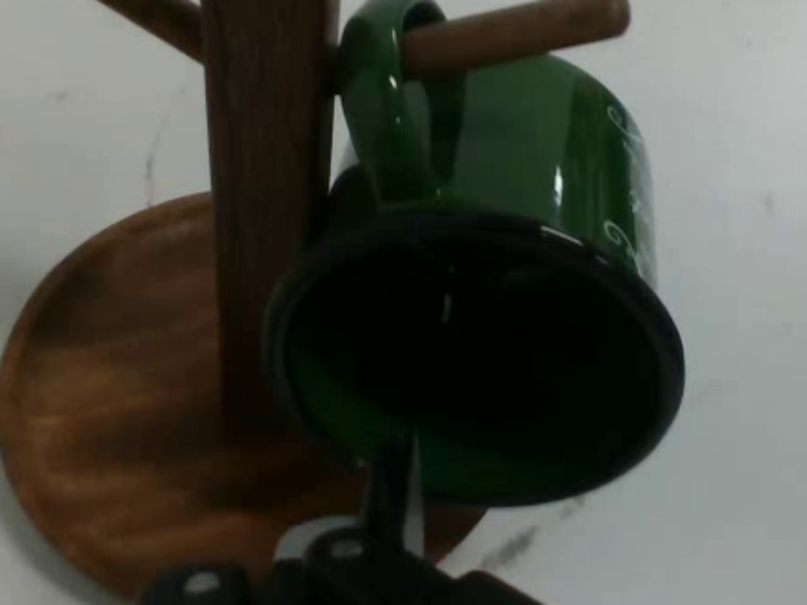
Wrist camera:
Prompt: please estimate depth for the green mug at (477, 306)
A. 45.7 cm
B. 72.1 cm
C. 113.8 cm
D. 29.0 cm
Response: D. 29.0 cm

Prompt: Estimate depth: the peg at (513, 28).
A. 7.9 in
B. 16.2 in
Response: A. 7.9 in

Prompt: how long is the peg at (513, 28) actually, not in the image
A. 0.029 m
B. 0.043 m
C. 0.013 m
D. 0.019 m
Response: B. 0.043 m

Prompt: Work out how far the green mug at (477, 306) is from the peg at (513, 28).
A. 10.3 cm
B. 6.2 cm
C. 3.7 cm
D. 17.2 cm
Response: A. 10.3 cm

